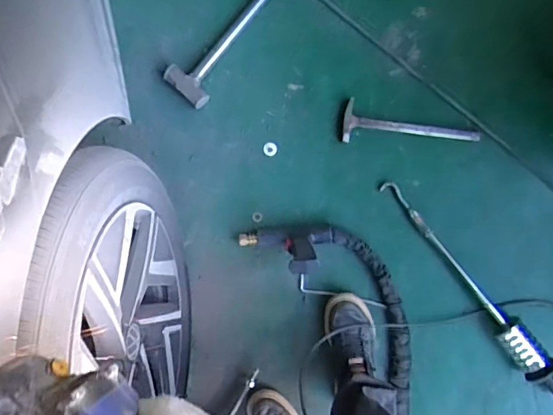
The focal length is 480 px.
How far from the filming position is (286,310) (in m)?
1.137

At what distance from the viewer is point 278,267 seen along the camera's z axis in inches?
44.18

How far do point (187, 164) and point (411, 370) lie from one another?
0.700 meters

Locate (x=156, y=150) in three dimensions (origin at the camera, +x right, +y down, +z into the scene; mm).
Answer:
(-281, -134, 1120)

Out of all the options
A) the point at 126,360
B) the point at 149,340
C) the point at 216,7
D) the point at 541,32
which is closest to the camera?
the point at 126,360

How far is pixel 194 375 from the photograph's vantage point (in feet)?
3.701

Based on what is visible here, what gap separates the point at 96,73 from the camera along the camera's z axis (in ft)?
2.207

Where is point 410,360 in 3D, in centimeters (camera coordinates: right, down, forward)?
(30.5, 34.7, 108.9)

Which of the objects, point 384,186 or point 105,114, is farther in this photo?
point 384,186

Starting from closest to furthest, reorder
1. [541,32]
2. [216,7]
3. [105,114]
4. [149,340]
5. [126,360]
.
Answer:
[105,114] < [126,360] < [149,340] < [541,32] < [216,7]

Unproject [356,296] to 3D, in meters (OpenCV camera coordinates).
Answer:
(0.180, 0.202, 1.084)

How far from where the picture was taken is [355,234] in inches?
42.10

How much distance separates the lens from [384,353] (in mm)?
1085

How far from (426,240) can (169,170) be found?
1.994ft

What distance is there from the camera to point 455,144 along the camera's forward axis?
3.794ft

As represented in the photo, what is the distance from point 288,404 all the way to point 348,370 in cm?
17.3

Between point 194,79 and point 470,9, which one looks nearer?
point 470,9

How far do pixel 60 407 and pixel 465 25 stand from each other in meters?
0.996

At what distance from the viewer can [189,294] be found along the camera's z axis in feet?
3.666

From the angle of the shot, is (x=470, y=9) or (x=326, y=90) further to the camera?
(x=326, y=90)

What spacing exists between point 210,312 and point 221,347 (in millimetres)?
87

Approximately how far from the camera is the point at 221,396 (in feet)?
3.719

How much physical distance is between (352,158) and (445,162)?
0.856ft
